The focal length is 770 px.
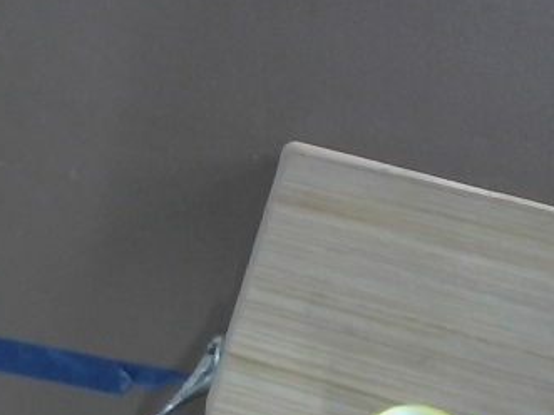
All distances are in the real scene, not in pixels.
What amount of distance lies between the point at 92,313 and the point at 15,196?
48 mm

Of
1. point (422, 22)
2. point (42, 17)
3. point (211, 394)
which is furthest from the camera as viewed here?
point (42, 17)

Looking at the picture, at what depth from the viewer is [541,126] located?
0.794 feet

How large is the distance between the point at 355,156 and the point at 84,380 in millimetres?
110

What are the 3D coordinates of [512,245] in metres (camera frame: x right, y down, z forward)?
(0.069, 0.011, 0.223)

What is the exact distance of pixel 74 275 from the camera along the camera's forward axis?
260 mm

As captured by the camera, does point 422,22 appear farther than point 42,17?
No

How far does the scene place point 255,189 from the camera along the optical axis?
0.834 feet

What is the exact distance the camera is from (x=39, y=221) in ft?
0.87

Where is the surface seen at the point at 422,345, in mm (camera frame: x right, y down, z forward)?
(42, 40, 223)

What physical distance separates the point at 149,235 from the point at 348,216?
0.223 ft

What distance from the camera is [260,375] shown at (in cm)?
22.9

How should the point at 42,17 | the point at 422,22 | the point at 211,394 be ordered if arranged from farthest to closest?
the point at 42,17 > the point at 422,22 > the point at 211,394

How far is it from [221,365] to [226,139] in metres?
0.07

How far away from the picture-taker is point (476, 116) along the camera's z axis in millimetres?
246

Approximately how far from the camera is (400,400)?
0.22 metres

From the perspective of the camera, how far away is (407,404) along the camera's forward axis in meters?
0.22

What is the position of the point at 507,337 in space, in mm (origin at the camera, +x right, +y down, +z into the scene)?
(66, 37, 220)

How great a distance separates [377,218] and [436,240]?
0.02 m

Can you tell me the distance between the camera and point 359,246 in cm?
23.0

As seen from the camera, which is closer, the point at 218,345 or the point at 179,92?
the point at 218,345

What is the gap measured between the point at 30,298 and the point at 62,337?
0.66 inches

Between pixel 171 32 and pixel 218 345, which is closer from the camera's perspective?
pixel 218 345
